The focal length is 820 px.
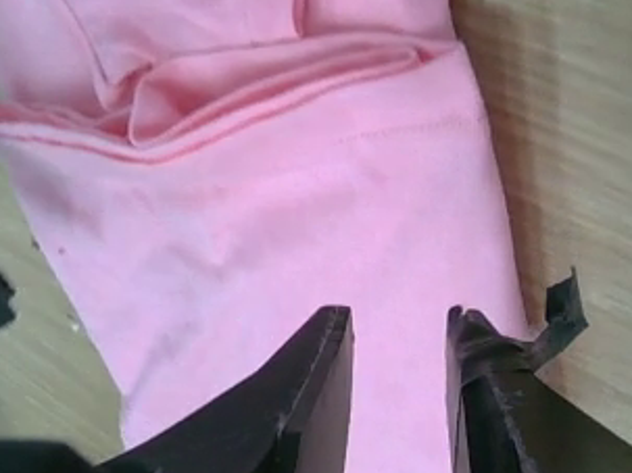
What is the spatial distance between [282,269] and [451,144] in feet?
0.260

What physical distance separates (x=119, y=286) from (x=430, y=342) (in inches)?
5.65

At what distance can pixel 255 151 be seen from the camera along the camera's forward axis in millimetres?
226

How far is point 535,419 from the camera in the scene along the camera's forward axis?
8.9cm

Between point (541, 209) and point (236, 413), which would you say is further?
point (541, 209)

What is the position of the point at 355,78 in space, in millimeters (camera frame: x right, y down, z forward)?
(10, -37, 193)

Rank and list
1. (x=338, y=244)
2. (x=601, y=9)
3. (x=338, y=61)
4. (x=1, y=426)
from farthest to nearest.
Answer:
(x=1, y=426), (x=338, y=244), (x=338, y=61), (x=601, y=9)

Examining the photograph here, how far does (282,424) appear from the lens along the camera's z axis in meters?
0.089

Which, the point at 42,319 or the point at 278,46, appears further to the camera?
the point at 42,319

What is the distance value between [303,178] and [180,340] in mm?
112

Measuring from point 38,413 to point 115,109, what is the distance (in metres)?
0.300

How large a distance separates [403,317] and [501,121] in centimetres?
6.4

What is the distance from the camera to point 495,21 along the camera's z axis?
18.5cm

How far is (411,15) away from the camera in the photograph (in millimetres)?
187

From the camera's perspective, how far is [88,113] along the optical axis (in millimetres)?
285

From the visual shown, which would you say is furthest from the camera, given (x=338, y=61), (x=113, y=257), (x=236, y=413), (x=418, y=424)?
(x=113, y=257)

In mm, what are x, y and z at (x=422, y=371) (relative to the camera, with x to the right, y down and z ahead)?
(31, 40, 238)

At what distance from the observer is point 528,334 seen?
0.718 ft

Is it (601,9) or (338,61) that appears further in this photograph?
(338,61)

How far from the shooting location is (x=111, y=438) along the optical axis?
0.454m

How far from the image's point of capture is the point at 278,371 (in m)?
0.108

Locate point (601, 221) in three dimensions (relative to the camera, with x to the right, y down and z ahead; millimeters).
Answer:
(70, -4, 193)

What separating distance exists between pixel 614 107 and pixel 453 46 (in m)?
0.039
